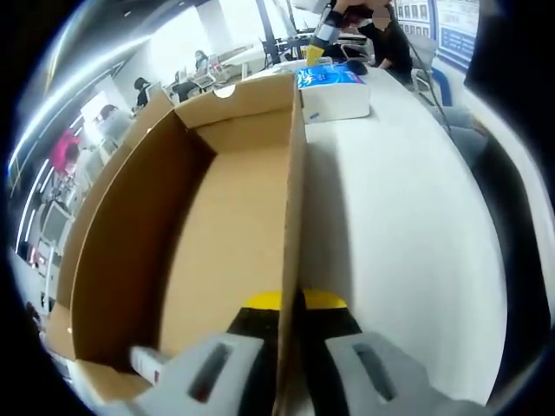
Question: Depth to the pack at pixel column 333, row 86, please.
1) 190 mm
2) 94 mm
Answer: 1

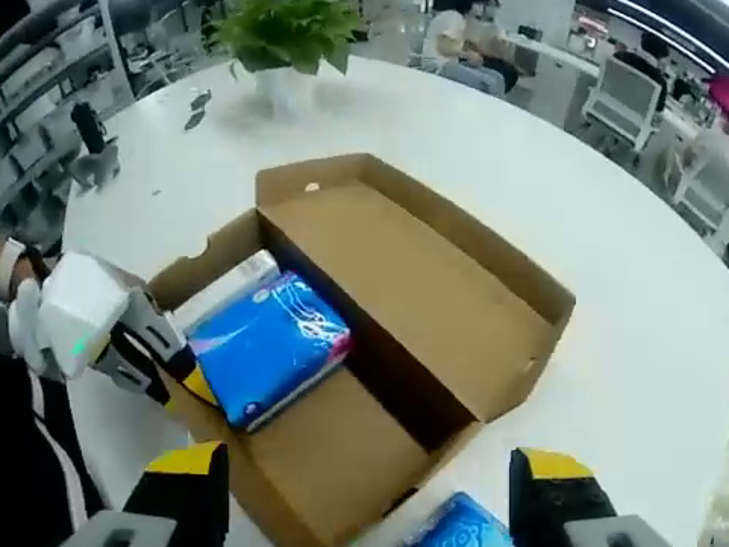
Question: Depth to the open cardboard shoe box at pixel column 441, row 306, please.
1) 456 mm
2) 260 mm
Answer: 2

